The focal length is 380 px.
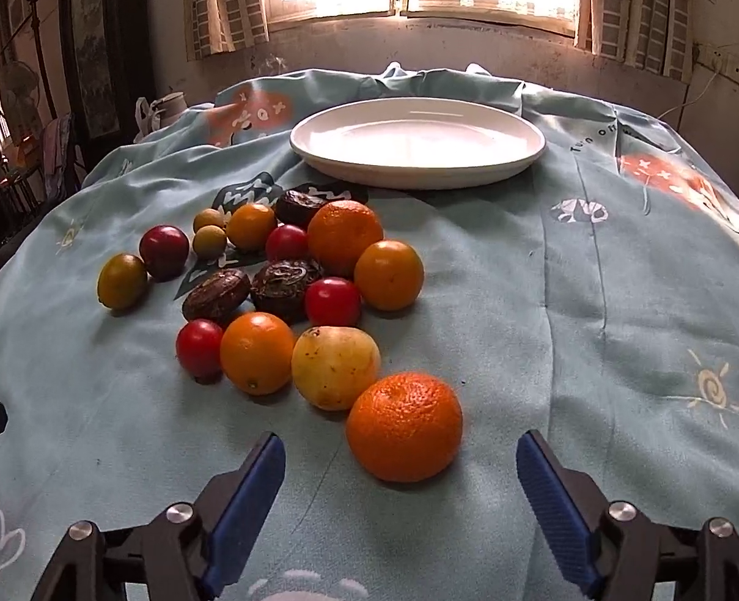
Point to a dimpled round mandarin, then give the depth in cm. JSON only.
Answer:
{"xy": [404, 427], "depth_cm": 12.5}

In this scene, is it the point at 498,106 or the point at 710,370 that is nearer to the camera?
the point at 710,370

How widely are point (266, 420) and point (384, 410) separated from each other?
0.065 meters

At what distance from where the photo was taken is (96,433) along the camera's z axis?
162mm

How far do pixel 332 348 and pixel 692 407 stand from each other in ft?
0.590

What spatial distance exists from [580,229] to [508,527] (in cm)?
22.0

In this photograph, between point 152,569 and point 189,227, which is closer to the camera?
point 152,569

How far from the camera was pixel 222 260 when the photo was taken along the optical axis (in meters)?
0.266

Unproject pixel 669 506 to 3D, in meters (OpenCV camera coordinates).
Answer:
(0.122, 0.082, 0.099)

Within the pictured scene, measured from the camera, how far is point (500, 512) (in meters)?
0.118

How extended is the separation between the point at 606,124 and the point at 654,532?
506 mm

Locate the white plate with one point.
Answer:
[308, 143]

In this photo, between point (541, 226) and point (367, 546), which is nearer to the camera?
point (367, 546)

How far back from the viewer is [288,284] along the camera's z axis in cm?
20.6

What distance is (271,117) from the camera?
0.471 meters

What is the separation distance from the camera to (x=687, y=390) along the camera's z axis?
0.138 metres

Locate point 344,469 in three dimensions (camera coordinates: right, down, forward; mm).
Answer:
(-11, 69, 144)

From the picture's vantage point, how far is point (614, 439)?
12.9 cm

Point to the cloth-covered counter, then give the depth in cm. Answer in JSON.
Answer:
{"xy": [620, 337], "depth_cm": 17.3}

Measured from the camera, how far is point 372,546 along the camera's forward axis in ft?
0.385
